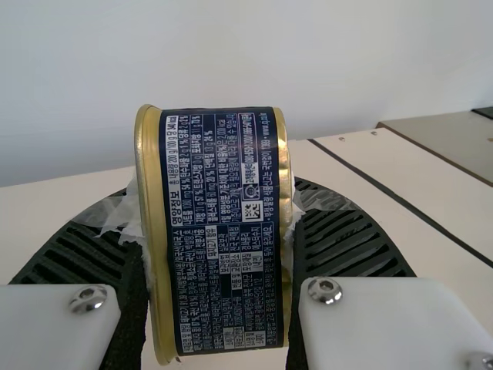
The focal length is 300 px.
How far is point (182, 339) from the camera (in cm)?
10.1
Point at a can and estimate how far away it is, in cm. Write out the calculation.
Position in the image: (223, 231)
Opposite edges: (207, 109), (232, 350)
Span in pixels = sqrt((232 - 207)**2 + (350 - 109)**2) = 242 px
Physical span ~ 8.3 cm
Depth = focal length * physical span / span in pixels = 300 * 8.3 / 242 = 10.3 cm
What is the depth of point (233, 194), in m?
0.095
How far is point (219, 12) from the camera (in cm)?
39.5
